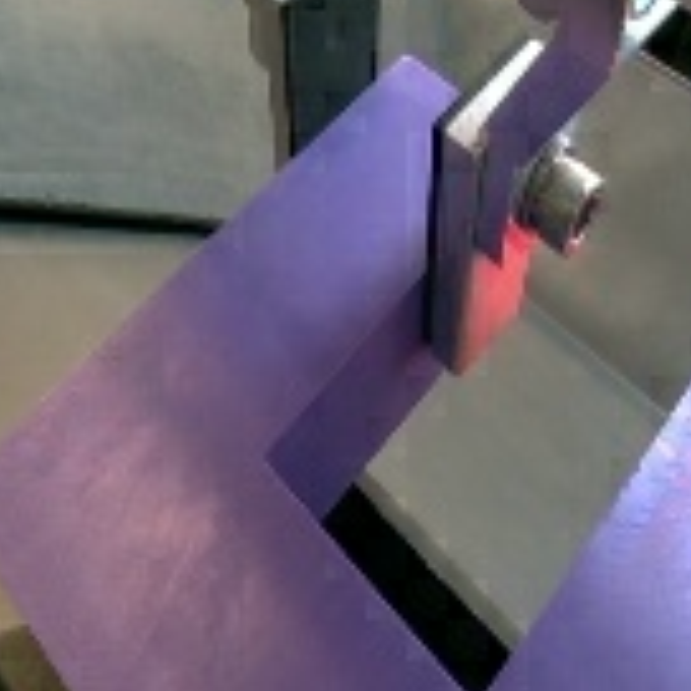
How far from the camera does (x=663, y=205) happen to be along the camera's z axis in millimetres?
528

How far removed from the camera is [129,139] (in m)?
0.336

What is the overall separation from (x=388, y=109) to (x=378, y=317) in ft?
0.172

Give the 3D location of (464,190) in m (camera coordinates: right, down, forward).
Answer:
(0.025, -0.024, 0.167)

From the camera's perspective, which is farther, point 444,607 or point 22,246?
point 22,246

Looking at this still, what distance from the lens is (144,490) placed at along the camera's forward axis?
16.2 cm

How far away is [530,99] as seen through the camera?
0.520 ft

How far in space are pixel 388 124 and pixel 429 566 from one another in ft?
0.324

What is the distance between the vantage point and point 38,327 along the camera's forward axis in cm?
24.7

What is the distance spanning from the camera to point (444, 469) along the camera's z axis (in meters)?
0.306

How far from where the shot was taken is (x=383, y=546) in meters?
0.151

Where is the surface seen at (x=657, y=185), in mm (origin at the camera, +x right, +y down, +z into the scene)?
(208, -80, 531)

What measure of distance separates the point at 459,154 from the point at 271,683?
0.086 metres

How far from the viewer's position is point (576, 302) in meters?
0.552

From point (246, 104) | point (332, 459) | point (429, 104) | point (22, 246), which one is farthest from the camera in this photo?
point (246, 104)

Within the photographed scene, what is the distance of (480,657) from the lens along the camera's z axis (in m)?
0.140

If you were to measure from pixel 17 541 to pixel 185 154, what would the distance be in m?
0.226

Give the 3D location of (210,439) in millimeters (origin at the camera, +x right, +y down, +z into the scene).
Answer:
(-28, 15, 168)

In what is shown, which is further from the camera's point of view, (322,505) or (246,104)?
(246,104)

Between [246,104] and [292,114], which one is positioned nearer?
[292,114]

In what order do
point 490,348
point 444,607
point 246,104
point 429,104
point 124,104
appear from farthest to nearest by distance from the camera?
point 490,348 > point 246,104 > point 124,104 > point 429,104 > point 444,607

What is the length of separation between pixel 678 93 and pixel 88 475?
476mm
